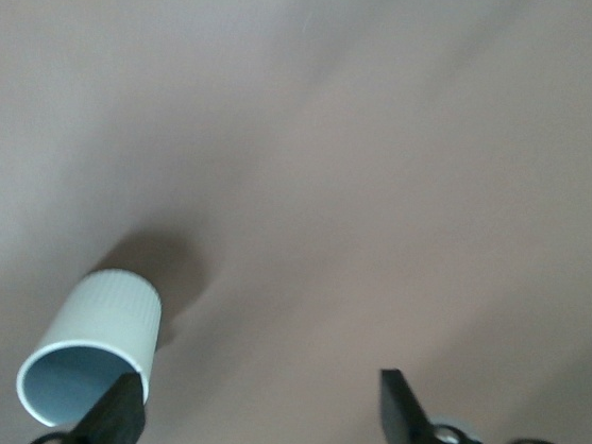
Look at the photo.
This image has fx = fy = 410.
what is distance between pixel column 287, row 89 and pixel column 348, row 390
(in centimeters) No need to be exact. 31 cm
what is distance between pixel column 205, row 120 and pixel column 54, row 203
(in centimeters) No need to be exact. 13 cm
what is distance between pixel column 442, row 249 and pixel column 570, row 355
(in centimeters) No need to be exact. 21 cm
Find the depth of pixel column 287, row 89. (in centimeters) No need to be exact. 31 cm
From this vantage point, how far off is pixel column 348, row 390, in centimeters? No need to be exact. 43 cm
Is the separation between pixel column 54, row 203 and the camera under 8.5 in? No
